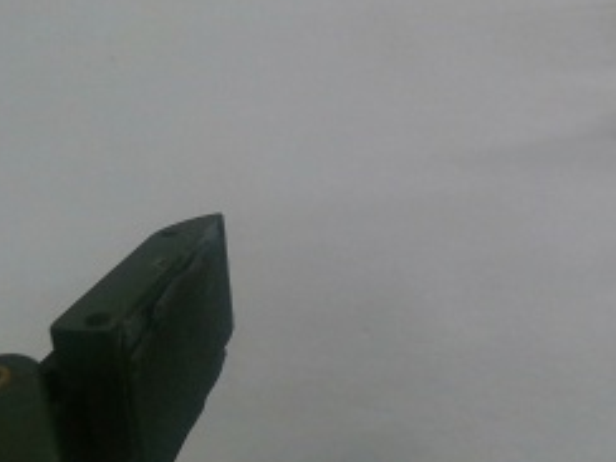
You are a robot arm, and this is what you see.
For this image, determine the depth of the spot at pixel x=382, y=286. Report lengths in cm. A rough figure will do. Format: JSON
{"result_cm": 17}
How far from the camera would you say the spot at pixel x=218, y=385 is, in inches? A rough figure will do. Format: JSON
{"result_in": 6}
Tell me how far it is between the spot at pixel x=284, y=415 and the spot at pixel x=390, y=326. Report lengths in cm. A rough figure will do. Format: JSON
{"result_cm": 4}
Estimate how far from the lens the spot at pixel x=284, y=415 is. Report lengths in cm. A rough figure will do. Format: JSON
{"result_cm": 15}
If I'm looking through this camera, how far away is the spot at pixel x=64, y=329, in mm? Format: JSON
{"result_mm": 68}
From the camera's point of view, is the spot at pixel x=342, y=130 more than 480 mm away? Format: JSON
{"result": false}
